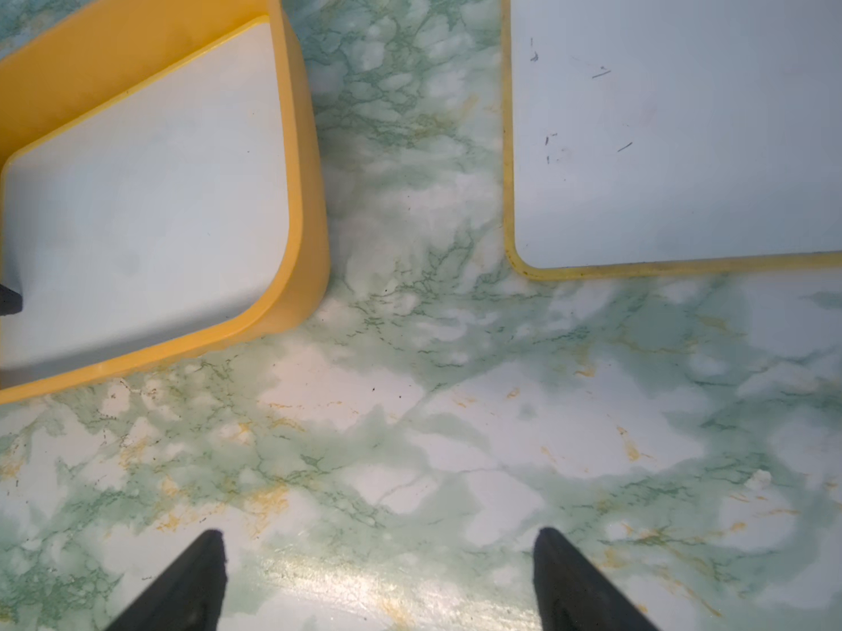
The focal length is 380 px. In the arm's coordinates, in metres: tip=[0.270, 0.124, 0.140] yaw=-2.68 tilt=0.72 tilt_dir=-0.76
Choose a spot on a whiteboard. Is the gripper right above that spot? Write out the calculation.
Whiteboard: at (702, 121)
Going straight down, the gripper lands at: (432, 478)
Error right in the picture ≈ 0.147 m
Error up in the picture ≈ 0.177 m
Picture right, in the arm's axes = (cos(yaw), sin(yaw)) = (cos(-2.68), sin(-2.68)) = (-0.895, -0.445)
Picture up, in the arm's axes = (-sin(yaw), cos(yaw)) = (0.445, -0.895)
Move = error right * picture right + error up * picture up = 0.147 * (-0.895, -0.445) + 0.177 * (0.445, -0.895) = (-0.053, -0.224) m
New position = tip + move = (0.270, 0.124) + (-0.053, -0.224) = (0.217, -0.100) m
Length of the move = sqrt((-0.053)^2 + (-0.224)^2) = 0.230 m
Lined up (within 0.02 m)? 0.230 >= 0.02, so no
